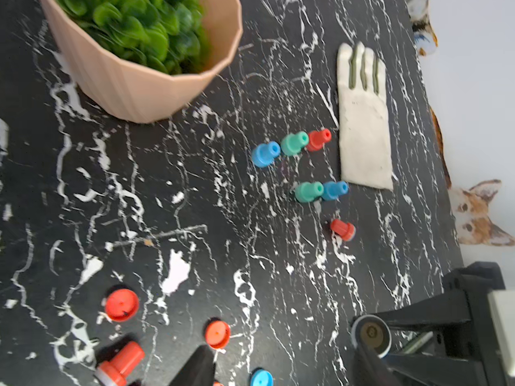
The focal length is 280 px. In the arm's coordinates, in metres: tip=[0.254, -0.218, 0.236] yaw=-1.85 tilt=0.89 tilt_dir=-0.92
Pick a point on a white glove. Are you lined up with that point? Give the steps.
White glove: at (364, 135)
Going straight down, the gripper lands at: (151, 299)
Gap right in the image ≈ 0.318 m
Gap up in the image ≈ 0.239 m
Image right, in the arm's axes = (cos(yaw), sin(yaw)) = (cos(-1.85), sin(-1.85)) = (-0.276, -0.961)
Image up, in the arm's axes = (-sin(yaw), cos(yaw)) = (0.961, -0.276)
Move = gap right * image right + gap up * image up = 0.318 * (-0.276, -0.961) + 0.239 * (0.961, -0.276) = (0.142, -0.372) m
New position = tip + move = (0.254, -0.218) + (0.142, -0.372) = (0.396, -0.590) m
Length of the move = sqrt(0.142^2 + (-0.372)^2) = 0.398 m
Lined up (within 0.02 m)? 0.398 >= 0.02, so no
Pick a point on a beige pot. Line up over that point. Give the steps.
Beige pot: at (137, 93)
Going straight down, the gripper lands at: (151, 299)
Gap right in the image ≈ -0.040 m
Gap up in the image ≈ 0.148 m
Image right, in the arm's axes = (cos(yaw), sin(yaw)) = (cos(-1.85), sin(-1.85)) = (-0.276, -0.961)
Image up, in the arm's axes = (-sin(yaw), cos(yaw)) = (0.961, -0.276)
Move = gap right * image right + gap up * image up = -0.040 * (-0.276, -0.961) + 0.148 * (0.961, -0.276) = (0.153, -0.002) m
New position = tip + move = (0.254, -0.218) + (0.153, -0.002) = (0.407, -0.220) m
Length of the move = sqrt(0.153^2 + (-0.002)^2) = 0.153 m
Lined up before the move (within 0.02 m)? 0.153 >= 0.02, so no
